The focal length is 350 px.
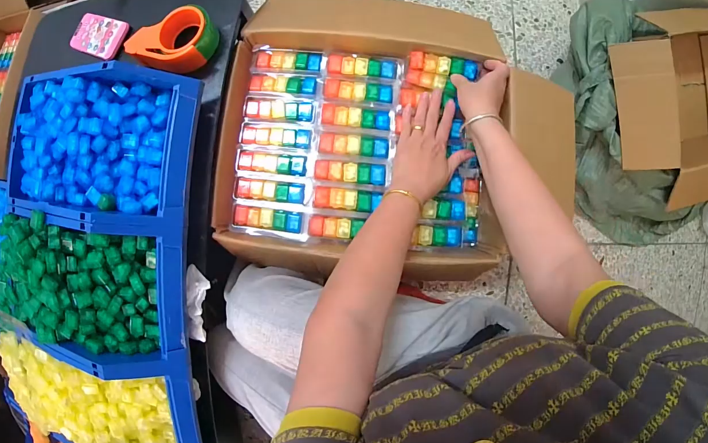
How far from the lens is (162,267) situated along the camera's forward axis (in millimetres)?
418

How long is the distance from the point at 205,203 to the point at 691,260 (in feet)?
5.006

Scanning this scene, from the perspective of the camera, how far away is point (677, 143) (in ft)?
1.681

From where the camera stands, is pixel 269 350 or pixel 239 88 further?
pixel 239 88

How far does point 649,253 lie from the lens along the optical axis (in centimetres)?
87.6

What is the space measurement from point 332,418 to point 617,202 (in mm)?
937

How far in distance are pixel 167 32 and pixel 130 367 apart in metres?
0.478

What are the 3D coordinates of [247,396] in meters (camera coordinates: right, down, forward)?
(-0.185, 0.300, 0.529)

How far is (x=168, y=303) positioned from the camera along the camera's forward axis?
424 mm

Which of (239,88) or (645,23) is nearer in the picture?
(239,88)

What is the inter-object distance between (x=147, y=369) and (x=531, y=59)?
3.890 ft

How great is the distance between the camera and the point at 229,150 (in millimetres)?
507

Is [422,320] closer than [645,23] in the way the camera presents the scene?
Yes

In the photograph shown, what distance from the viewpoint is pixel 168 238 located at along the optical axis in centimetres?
41.7

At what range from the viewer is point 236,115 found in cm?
50.4

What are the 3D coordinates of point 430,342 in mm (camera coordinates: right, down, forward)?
(103, 168, 458)

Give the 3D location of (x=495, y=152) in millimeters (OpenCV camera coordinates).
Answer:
(175, -84, 405)

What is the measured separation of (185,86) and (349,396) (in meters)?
0.413

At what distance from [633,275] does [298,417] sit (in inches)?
45.46

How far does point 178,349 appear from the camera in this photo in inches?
16.91

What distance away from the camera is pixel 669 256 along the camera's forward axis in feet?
2.833
